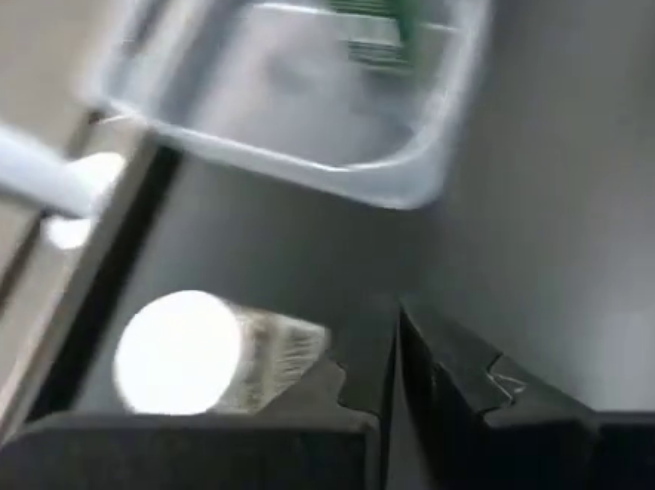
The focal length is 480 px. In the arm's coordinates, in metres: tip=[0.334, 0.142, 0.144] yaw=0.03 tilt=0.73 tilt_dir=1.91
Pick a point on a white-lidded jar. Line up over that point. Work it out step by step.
White-lidded jar: pixel (208, 351)
Going straight down, the gripper lands at: (449, 359)
Offset right in the picture ≈ -0.073 m
Offset up in the picture ≈ -0.004 m
Picture right, in the arm's axes = (cos(yaw), sin(yaw)) = (cos(0.03), sin(0.03)) = (1.000, 0.030)
Picture up, in the arm's axes = (-sin(yaw), cos(yaw)) = (-0.030, 1.000)
Move = offset right × picture right + offset up × picture up = -0.073 × (1.000, 0.030) + (-0.004) × (-0.030, 1.000) = (-0.073, -0.006) m
Target = tip + move = (0.334, 0.142) + (-0.073, -0.006) = (0.261, 0.136) m
Length of the move = √((-0.073)² + (-0.006)²) = 0.073 m
Lined up before the move (within 0.02 m)? 0.073 ≥ 0.02, so no
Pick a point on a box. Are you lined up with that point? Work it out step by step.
Box: pixel (304, 85)
Going straight down, the gripper lands at: (449, 359)
Offset right in the picture ≈ -0.081 m
Offset up in the picture ≈ 0.175 m
Picture right, in the arm's axes = (cos(yaw), sin(yaw)) = (cos(0.03), sin(0.03)) = (1.000, 0.030)
Picture up, in the arm's axes = (-sin(yaw), cos(yaw)) = (-0.030, 1.000)
Move = offset right × picture right + offset up × picture up = -0.081 × (1.000, 0.030) + 0.175 × (-0.030, 1.000) = (-0.086, 0.173) m
Target = tip + move = (0.334, 0.142) + (-0.086, 0.173) = (0.248, 0.315) m
Length of the move = √((-0.086)² + 0.173²) = 0.193 m
Lined up (within 0.02 m)? 0.193 ≥ 0.02, so no
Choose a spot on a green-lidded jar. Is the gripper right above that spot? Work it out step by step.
Green-lidded jar: pixel (371, 12)
Going straight down, the gripper lands at: (449, 359)
Offset right in the picture ≈ -0.022 m
Offset up in the picture ≈ 0.165 m
Picture right, in the arm's axes = (cos(yaw), sin(yaw)) = (cos(0.03), sin(0.03)) = (1.000, 0.030)
Picture up, in the arm's axes = (-sin(yaw), cos(yaw)) = (-0.030, 1.000)
Move = offset right × picture right + offset up × picture up = -0.022 × (1.000, 0.030) + 0.165 × (-0.030, 1.000) = (-0.027, 0.164) m
Target = tip + move = (0.334, 0.142) + (-0.027, 0.164) = (0.307, 0.306) m
Length of the move = √((-0.027)² + 0.164²) = 0.166 m
Lined up (within 0.02 m)? 0.166 ≥ 0.02, so no
